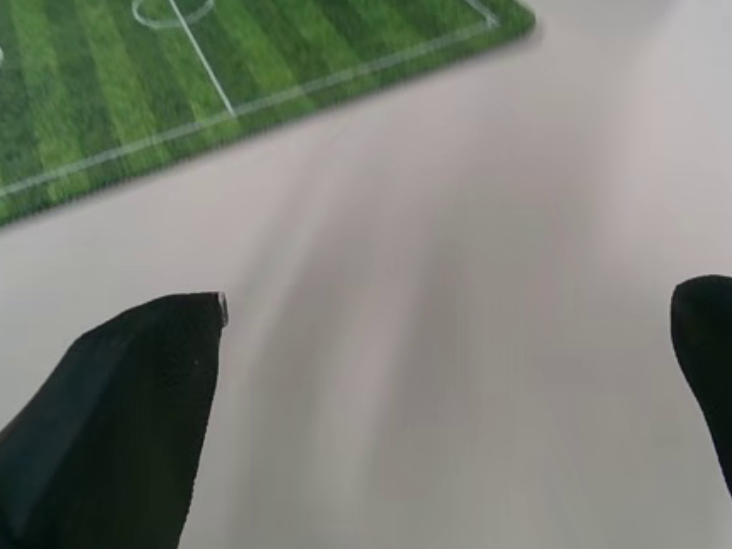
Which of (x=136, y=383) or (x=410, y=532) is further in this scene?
(x=410, y=532)

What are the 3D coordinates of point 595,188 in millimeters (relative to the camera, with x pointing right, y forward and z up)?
(65, 184, 24)

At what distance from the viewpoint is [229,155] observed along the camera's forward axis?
214 mm

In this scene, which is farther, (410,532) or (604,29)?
(604,29)

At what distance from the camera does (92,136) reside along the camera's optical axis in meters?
0.23

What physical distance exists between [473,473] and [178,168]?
5.26 inches

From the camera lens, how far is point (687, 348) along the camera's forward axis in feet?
0.31

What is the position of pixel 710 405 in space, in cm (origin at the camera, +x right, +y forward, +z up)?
(4.7, 8.8, -1.8)

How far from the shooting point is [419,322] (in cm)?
16.2

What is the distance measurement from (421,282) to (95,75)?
0.16 m

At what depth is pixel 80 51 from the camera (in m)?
0.27

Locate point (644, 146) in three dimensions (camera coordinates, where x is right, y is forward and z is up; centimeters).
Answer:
(8.3, 19.2, 3.8)

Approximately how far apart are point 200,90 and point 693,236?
169mm

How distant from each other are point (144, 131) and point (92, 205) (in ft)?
0.11

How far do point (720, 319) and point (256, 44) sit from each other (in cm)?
21.3

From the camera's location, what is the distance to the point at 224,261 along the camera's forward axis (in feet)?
0.60

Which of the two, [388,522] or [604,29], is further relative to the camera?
[604,29]

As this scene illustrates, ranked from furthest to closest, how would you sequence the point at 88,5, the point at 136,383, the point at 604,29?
the point at 88,5 > the point at 604,29 > the point at 136,383

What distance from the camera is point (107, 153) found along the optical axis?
0.724 feet

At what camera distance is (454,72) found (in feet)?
0.76

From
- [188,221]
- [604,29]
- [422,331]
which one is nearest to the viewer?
[422,331]

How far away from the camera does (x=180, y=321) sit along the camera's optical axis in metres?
0.09

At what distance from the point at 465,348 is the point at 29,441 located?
105 mm
